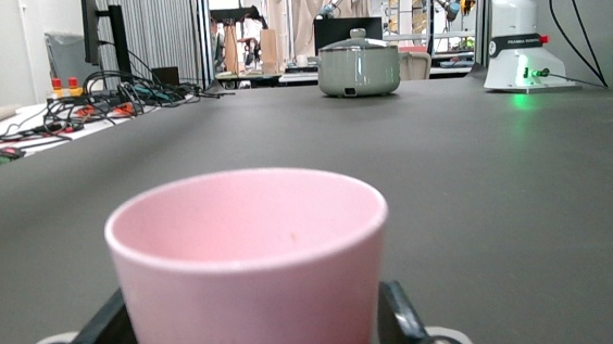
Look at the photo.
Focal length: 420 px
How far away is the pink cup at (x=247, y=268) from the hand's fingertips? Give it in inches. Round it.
My estimate: 3 inches.

